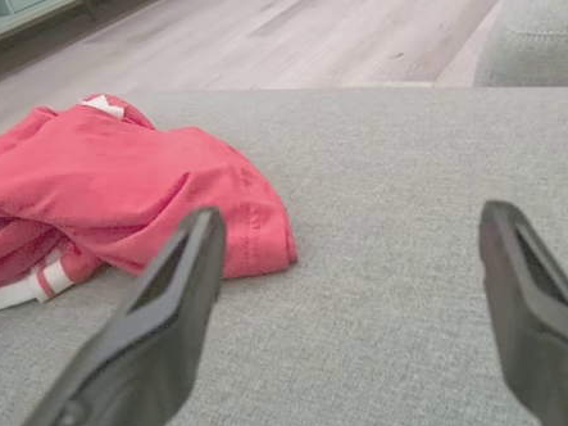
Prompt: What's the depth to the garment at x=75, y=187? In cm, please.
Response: 30.6 cm

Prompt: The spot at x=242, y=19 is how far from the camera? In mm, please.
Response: 2089 mm

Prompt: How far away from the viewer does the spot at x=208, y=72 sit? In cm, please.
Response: 171.0 cm

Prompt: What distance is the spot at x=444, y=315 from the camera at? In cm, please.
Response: 22.9 cm

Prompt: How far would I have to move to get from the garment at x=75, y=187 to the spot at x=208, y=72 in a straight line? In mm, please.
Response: 1456 mm

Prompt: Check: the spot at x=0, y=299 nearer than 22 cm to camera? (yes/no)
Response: no

